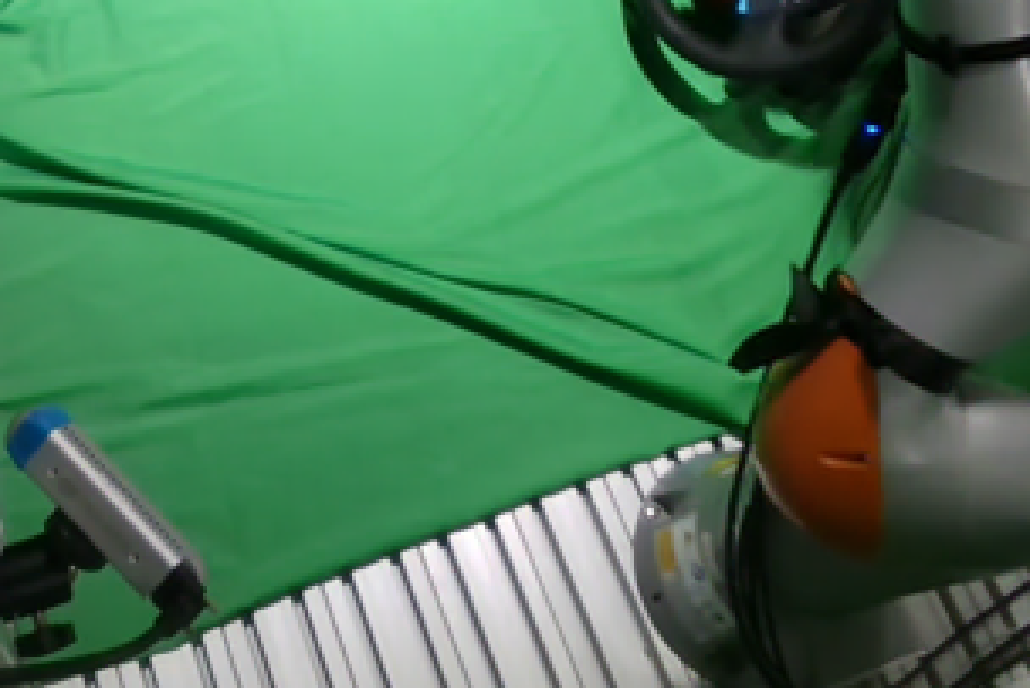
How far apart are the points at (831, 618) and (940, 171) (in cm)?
37.8
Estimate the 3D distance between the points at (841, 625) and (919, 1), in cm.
48.1
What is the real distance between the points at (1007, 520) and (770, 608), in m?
0.240
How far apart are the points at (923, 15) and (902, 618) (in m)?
0.455
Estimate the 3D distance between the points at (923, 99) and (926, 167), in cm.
4.3
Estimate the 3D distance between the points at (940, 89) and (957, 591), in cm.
32.1
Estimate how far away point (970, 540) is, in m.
0.960
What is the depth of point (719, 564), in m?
1.179
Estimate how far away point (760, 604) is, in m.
1.154
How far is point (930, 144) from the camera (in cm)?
95.5
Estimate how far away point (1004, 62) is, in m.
0.906
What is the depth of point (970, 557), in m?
0.963
